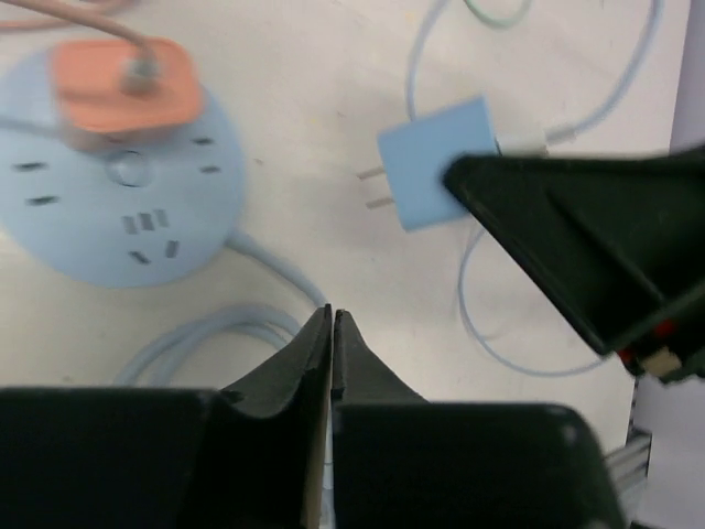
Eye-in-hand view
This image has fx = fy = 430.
Query: How far does the TCP still need to travel forward to reach the level of the orange plug seen at (127, 83) (m)? Roughly is fine. Leave out the unit.
Result: 0.05
Query: How far does the TCP still need to travel forward to reach the level of the round light-blue power strip seen at (122, 211) (m)? Roughly is fine. Leave out the unit.
Result: 0.05
Query: For this frame, decide whether the end effector is aligned with the orange plug seen at (127, 83) to within 0.04 m. Yes or no?
Result: no
Query: Looking at the image, how far left or right of the fingertips is the round light-blue power strip seen at (122, 211) (m)? Roughly is fine. Leave out the unit. Positive means right.
Result: -0.09
